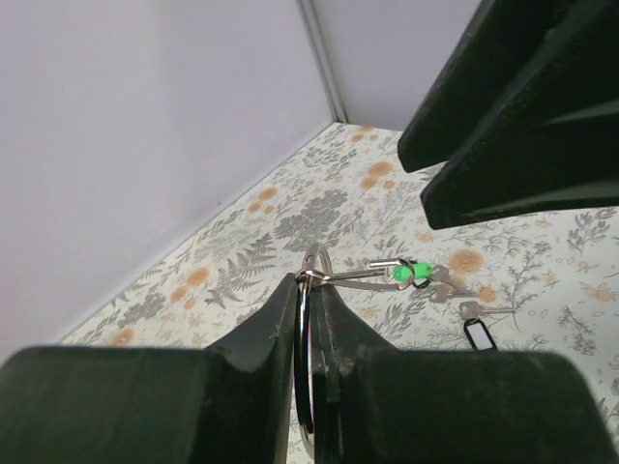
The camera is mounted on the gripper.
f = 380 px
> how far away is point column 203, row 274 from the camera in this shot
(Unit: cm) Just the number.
62.0
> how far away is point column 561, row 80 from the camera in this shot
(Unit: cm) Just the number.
8.5
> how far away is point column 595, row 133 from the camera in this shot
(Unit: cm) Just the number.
9.1
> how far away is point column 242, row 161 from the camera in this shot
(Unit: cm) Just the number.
77.8
